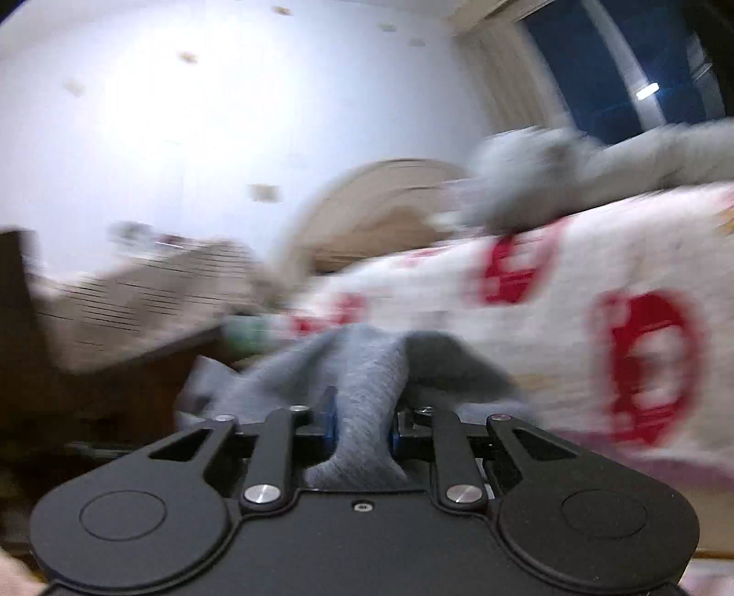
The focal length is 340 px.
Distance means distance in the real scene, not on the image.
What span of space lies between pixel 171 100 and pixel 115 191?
54.2 centimetres

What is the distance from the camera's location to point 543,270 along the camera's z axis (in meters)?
0.38

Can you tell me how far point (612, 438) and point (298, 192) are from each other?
5.301ft

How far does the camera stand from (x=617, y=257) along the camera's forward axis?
0.31m

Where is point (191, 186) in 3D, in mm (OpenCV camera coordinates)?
(-765, -561, 1323)

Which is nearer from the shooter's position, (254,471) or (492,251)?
(254,471)

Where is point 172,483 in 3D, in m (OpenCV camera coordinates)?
(-0.037, 0.034, 0.052)

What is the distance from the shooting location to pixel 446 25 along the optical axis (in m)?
2.29

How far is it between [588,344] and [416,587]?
0.42m

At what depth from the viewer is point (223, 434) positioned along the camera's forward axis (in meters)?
0.08

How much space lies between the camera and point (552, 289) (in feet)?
1.23

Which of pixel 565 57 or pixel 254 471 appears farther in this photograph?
pixel 565 57

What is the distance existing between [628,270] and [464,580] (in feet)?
1.34

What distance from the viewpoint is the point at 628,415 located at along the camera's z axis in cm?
31.8

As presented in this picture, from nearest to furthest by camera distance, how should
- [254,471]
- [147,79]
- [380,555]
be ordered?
[380,555] < [254,471] < [147,79]

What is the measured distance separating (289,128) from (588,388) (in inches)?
69.23

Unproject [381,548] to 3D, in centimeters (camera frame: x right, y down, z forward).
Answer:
(0.3, 3.7, 4.2)

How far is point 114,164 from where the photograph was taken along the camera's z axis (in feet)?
3.64

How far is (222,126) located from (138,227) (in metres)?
0.65

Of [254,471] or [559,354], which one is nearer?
[254,471]

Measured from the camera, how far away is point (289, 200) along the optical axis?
1.58 m

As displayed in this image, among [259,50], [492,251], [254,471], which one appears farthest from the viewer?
[259,50]

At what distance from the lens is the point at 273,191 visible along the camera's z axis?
1533 mm
